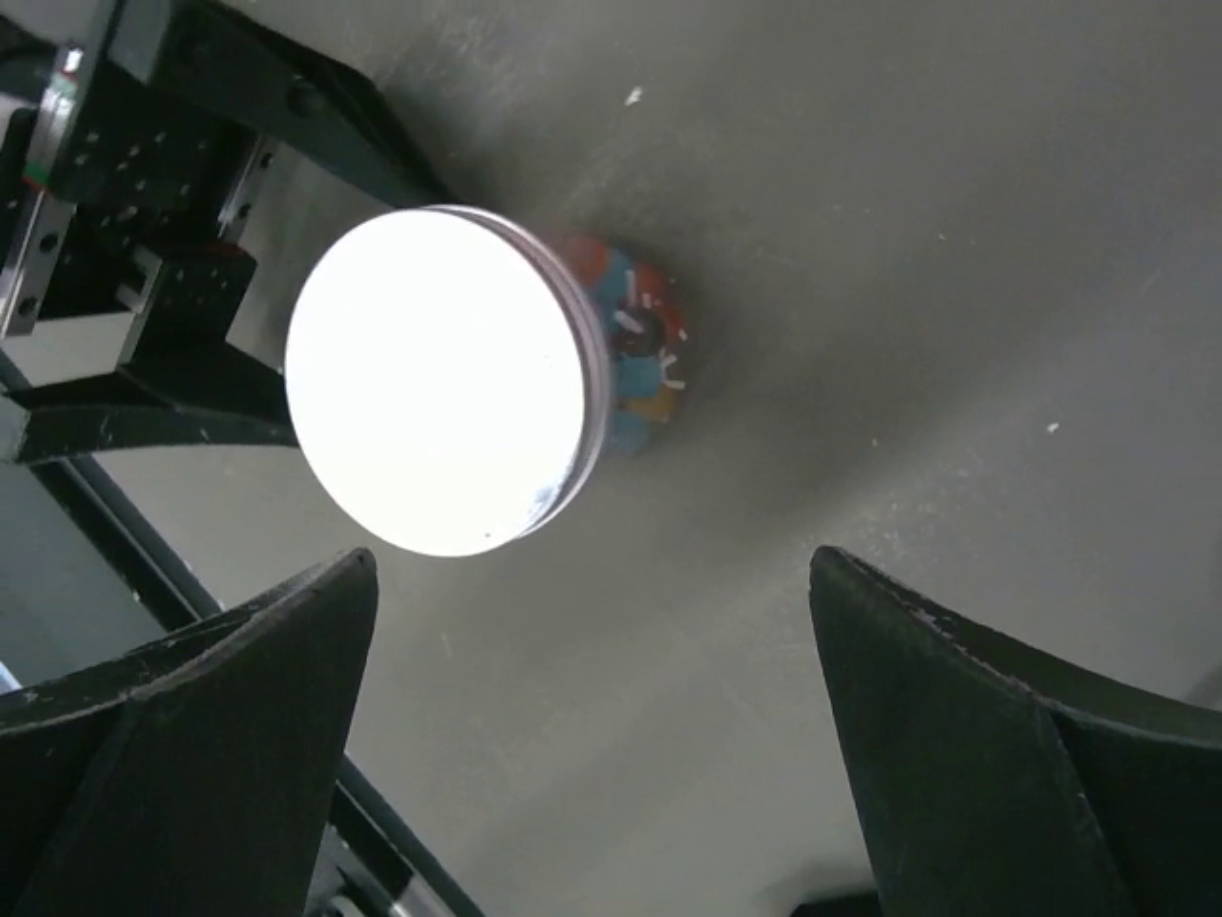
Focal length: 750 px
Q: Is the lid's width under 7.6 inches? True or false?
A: true
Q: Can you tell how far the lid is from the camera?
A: 6.9 inches
